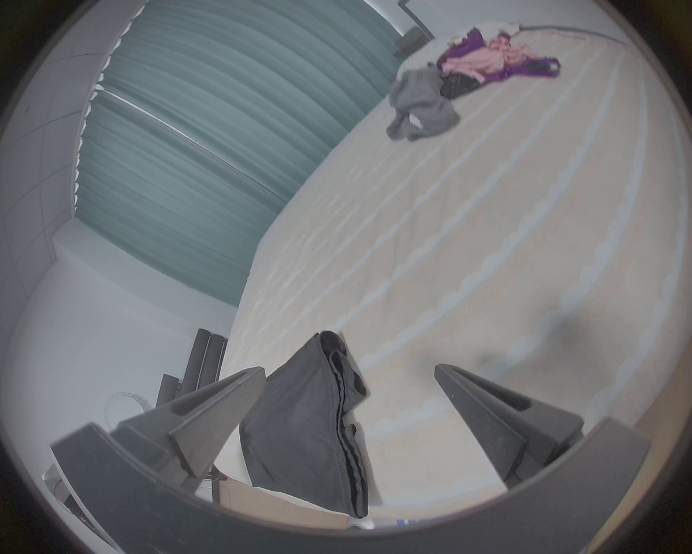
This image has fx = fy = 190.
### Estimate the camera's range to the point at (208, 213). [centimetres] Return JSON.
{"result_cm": 145.9}

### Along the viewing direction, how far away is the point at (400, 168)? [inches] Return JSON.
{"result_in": 13.6}

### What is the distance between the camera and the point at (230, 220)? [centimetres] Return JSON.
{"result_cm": 156.3}

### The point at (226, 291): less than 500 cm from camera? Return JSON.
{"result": true}

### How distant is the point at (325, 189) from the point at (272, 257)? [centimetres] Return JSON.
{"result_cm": 37.5}

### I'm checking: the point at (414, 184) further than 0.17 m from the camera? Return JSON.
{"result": true}

